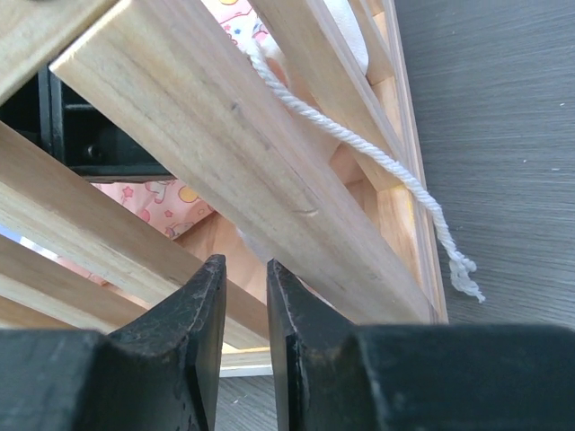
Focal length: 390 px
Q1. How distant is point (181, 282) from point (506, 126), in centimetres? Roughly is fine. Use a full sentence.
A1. Point (181, 282) lies at a distance from point (506, 126) of about 31 centimetres.

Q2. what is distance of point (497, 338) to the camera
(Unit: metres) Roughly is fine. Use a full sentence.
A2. From the lens, point (497, 338) is about 0.04 metres away.

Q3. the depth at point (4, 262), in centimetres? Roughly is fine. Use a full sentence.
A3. Point (4, 262) lies at roughly 14 centimetres from the camera.

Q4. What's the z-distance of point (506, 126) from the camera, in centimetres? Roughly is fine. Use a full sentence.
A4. The range from the camera to point (506, 126) is 34 centimetres.

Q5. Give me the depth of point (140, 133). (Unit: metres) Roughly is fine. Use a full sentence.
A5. Point (140, 133) appears at a camera distance of 0.09 metres.

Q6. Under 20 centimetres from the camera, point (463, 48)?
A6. No

